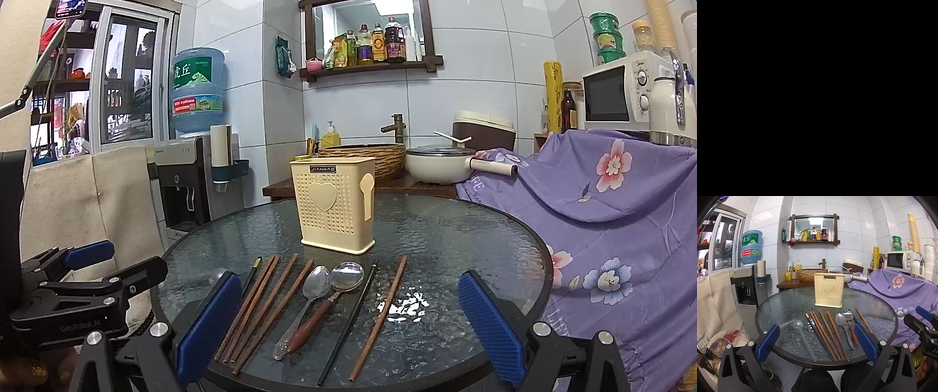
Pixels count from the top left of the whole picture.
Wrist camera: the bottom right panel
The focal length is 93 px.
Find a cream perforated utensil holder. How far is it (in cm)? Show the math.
Pixel: (828, 289)
Edges: (814, 288), (842, 291)
Span in pixels = sqrt((842 - 814)^2 + (291 - 288)^2) = 28 px
Actual span: about 13.0 cm
Depth = focal length * actual span / span in pixels = 93 * 13.0 / 28 = 43.2 cm
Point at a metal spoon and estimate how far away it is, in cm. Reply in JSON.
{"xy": [840, 321], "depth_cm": 30.7}
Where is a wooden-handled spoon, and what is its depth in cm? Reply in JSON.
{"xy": [848, 316], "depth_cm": 32.8}
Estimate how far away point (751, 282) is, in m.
0.73
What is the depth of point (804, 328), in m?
0.29
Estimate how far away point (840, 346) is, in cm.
21.4
